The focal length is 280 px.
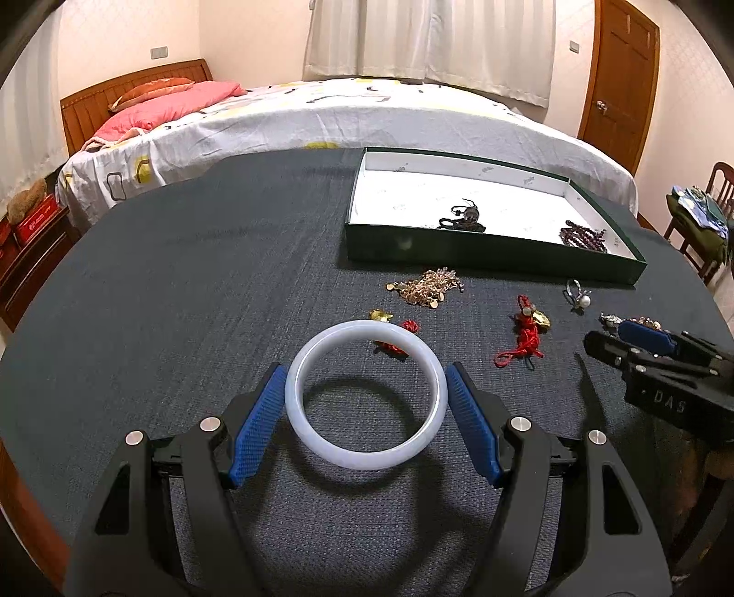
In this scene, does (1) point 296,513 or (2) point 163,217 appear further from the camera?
(2) point 163,217

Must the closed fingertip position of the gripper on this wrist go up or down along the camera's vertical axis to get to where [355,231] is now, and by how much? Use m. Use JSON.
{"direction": "up", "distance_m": 0.083}

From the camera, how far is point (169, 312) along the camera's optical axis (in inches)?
7.29

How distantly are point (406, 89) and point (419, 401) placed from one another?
1.28 metres

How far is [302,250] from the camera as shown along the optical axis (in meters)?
0.24

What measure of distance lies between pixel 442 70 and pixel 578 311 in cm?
188.4

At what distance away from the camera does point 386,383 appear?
155 mm

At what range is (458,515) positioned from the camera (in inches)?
3.98

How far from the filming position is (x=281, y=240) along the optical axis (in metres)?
0.25

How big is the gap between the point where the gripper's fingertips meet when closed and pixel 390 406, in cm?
3.1

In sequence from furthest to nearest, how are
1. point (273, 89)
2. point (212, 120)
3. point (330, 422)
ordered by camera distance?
1. point (273, 89)
2. point (212, 120)
3. point (330, 422)

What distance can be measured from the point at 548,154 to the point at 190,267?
68.7cm

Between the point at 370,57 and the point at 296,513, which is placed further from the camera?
the point at 370,57

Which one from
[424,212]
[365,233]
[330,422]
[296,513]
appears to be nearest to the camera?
[296,513]

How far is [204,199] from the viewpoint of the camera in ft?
1.06

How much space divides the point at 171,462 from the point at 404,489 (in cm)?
10.3

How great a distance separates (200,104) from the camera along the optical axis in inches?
36.11

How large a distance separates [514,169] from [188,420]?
0.46 metres

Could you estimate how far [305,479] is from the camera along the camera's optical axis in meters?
0.12

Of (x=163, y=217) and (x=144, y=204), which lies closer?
(x=163, y=217)

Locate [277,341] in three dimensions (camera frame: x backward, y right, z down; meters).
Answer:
(-0.172, -0.057, 0.029)

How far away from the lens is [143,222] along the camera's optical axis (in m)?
0.29

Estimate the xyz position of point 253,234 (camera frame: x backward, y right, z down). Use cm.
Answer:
(-25.6, -11.1, -6.1)

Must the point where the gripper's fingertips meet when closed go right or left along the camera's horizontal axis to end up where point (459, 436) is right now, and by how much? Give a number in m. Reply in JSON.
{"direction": "right", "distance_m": 0.049}

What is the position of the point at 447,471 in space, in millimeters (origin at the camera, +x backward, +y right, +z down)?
(-118, 40, 87)

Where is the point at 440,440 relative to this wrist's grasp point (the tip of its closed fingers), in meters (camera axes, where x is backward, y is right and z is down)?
(0.000, 0.038, 0.040)

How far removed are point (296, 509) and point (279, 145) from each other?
25.01 inches
